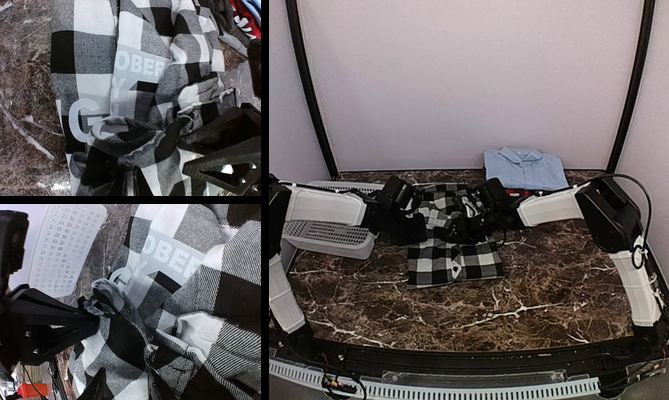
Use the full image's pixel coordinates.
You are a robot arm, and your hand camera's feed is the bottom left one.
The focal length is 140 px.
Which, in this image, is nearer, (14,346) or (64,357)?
(14,346)

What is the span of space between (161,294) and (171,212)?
65 mm

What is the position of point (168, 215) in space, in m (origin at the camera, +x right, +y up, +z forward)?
(0.032, 0.067, 0.091)

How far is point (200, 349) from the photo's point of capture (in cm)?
6.1

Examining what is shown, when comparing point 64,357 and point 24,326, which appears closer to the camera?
point 24,326

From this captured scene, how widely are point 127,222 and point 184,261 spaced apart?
4.78 inches

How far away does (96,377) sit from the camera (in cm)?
7.6

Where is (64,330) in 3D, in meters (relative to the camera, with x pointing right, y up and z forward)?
(-0.060, -0.027, 0.125)

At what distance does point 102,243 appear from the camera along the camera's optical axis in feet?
0.713

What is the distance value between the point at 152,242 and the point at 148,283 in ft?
0.108

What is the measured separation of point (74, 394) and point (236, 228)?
37.7 centimetres

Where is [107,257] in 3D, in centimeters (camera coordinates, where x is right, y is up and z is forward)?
(-2.8, 6.5, 19.7)

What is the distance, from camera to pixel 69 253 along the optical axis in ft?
0.707

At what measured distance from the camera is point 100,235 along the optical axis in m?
0.228

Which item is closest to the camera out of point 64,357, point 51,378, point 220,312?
point 220,312

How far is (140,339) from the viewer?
0.097 metres

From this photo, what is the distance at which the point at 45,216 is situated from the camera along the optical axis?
0.144 meters

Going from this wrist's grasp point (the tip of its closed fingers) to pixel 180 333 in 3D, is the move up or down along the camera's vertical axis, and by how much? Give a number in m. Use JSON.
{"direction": "up", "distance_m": 0.034}

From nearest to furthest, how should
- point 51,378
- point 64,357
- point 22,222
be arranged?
point 22,222 < point 64,357 < point 51,378

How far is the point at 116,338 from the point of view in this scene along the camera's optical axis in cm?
10.6

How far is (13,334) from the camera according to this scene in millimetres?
88

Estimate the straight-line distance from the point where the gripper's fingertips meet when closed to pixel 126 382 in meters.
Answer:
0.010

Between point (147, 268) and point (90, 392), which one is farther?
point (147, 268)

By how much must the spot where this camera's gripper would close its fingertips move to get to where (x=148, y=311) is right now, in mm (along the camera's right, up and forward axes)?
(17, 45, 18)

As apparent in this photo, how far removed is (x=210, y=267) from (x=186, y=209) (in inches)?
2.10

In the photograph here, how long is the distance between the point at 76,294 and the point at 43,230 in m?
0.149

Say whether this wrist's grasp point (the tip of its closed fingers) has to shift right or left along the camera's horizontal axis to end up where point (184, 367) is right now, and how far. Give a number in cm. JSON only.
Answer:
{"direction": "right", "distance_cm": 3.0}
